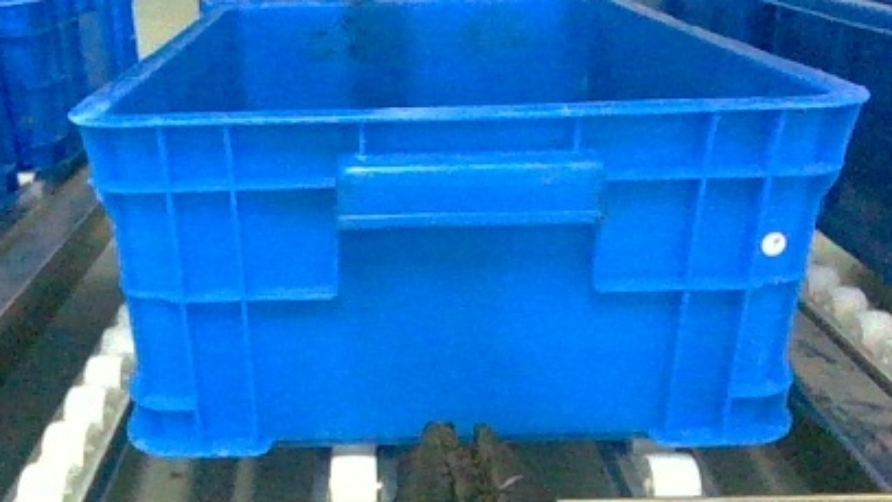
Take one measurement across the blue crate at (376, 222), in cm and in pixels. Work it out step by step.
True span ≈ 29.1 cm
Endpoints: (117, 228), (816, 212)
Apparent span = √((816 − 117)² + (228 − 212)²) = 699 px
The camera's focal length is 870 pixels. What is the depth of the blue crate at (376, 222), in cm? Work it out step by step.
Depth = focal length × true span / apparent span = 870 × 29.1 / 699 = 36.2 cm
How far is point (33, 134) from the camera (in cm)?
85.8
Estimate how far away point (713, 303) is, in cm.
37.8
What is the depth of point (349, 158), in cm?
34.3
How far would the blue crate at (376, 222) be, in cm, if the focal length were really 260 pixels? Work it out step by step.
Depth = focal length × true span / apparent span = 260 × 29.1 / 699 = 10.8 cm
